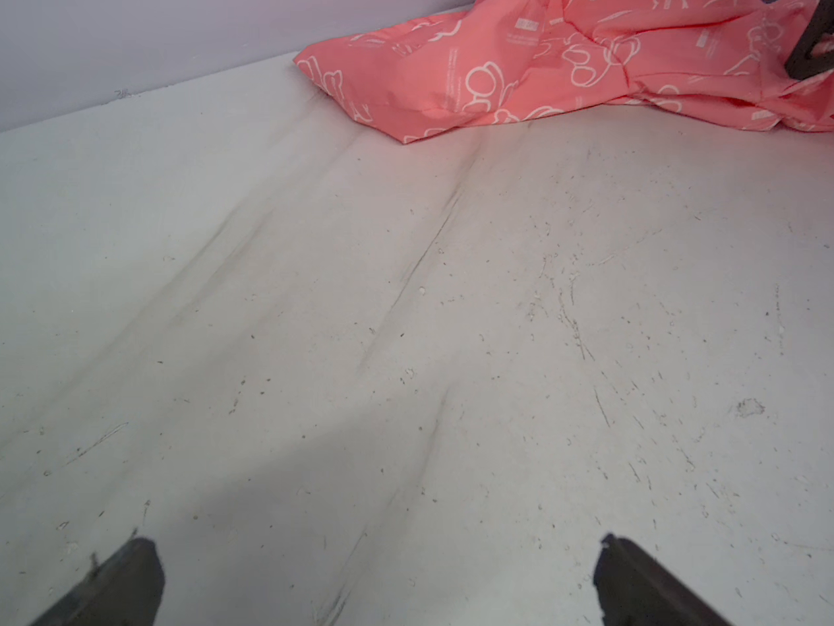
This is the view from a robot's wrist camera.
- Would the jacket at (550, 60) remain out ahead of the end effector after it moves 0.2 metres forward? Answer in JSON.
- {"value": true}
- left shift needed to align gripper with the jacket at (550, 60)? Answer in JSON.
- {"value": false}
